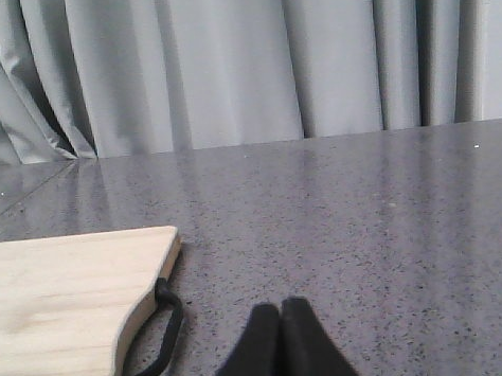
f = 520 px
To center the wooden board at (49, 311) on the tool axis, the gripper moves 13.5 centimetres to the left and 9.9 centimetres down.
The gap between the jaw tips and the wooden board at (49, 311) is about 23.5 centimetres.
